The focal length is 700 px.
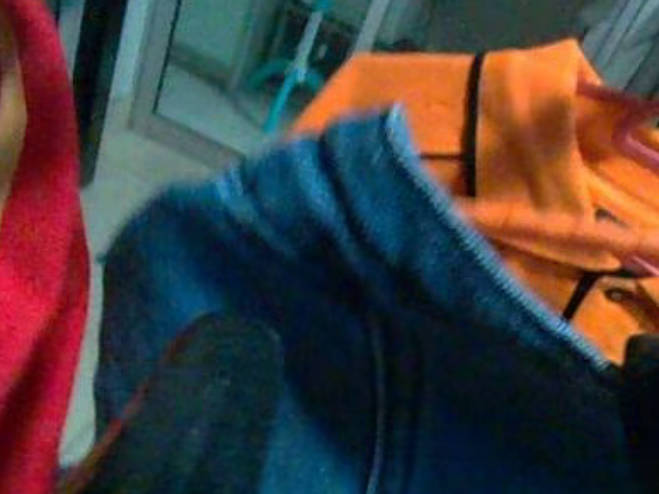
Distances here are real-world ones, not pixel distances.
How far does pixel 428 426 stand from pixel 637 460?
4.4cm

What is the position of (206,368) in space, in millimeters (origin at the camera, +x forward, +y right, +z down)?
(81, -14, 14)

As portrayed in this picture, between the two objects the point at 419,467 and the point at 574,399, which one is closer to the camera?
the point at 574,399

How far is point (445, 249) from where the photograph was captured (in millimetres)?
92

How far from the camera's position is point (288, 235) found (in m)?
0.110

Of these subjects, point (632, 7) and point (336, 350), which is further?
point (632, 7)

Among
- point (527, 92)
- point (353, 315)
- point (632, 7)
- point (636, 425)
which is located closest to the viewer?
point (636, 425)

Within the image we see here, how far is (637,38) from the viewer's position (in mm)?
1094

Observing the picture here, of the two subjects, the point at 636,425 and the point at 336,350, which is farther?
the point at 336,350

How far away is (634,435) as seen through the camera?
0.088m

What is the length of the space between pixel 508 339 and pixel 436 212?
22 millimetres

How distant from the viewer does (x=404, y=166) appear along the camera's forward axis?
92mm

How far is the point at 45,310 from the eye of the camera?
0.224 m

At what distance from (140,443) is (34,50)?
0.184m

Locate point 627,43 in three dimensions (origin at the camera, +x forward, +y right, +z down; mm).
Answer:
(1107, 495, -339)

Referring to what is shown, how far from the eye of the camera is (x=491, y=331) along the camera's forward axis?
9.7 centimetres

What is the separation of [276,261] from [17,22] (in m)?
0.145

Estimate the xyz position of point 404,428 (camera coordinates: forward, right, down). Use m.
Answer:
(0.127, 0.014, 0.034)

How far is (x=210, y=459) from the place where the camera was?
0.068m

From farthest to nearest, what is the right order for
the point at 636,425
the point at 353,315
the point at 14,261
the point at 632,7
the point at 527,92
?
the point at 632,7 → the point at 527,92 → the point at 14,261 → the point at 353,315 → the point at 636,425

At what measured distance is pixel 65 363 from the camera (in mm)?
229

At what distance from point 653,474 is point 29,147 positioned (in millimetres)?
208

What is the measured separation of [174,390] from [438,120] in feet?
0.923
